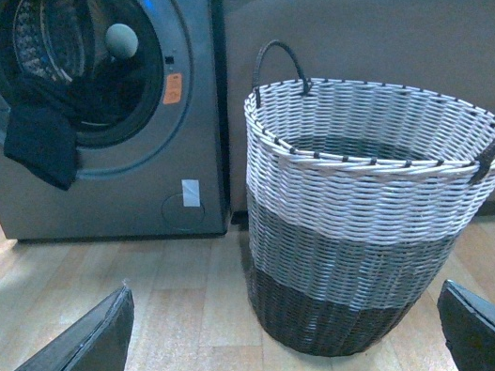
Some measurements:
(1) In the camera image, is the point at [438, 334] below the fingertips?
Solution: yes
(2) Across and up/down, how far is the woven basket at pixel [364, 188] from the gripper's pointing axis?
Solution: 149 mm to the right, 154 mm down
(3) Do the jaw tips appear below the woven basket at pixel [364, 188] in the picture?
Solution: yes
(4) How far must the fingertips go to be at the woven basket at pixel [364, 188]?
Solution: 426 mm
